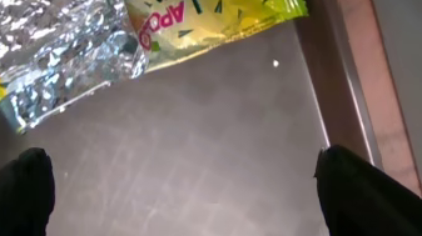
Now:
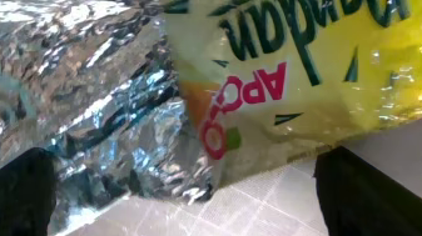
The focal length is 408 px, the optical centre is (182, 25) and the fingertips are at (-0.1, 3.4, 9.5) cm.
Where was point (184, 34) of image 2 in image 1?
out of view
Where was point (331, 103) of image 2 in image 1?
[208, 23]
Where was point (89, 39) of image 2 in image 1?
out of view
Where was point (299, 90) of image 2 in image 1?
[191, 16]
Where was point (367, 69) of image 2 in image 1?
[227, 6]
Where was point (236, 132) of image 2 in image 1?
[156, 44]
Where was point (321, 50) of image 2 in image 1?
out of view
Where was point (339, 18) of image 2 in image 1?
out of view
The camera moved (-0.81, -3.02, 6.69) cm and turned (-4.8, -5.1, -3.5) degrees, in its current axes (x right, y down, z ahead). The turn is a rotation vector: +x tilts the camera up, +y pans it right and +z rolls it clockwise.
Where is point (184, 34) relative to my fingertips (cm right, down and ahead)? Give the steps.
Match in image 1: out of view, so can't triangulate
Estimated depth ≈ 8.6 cm
Right of the camera = (x - centre x) · depth / focal length = (184 - 182) · 8.6 / 408 = 0.0 cm
Down from the camera = (y - centre y) · depth / focal length = (34 - 25) · 8.6 / 408 = 0.2 cm
Offset = (right, down, depth) - fingertips = (0.0, 0.2, 8.6) - (-0.1, 3.4, 9.5) = (0.1, -3.2, -0.9) cm
Between the fingers? no
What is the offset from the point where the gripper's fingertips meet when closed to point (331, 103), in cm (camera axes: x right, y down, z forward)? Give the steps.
Match in image 1: (208, 23)
Lens distortion: small
Without the rotation = (208, 23) rotated by (4.8, 5.1, 3.5) degrees = (246, -9)
Parallax in y = -9 - 103 = -112 px
Pixels from centre = -9 - 25 = -34 px
Depth = (focal length · move down - pixels from centre · move ahead) / parallax = (408 · (-3.02) - (-34) · 6.69) / (-112) = (-1232.16 - (-227.46)) / (-112) = -1004.7 / (-112) = 9.0 cm
Right of the camera = (x - centre x) · depth / focal length = (331 - 182) · 9.0 / 408 = 3.3 cm
Down from the camera = (y - centre y) · depth / focal length = (103 - 25) · 9.0 / 408 = 1.7 cm
Offset = (right, down, depth) - fingertips = (3.3, 1.7, 9.0) - (-0.1, 3.4, 9.5) = (3.4, -1.7, -0.5) cm
Between the fingers? maybe
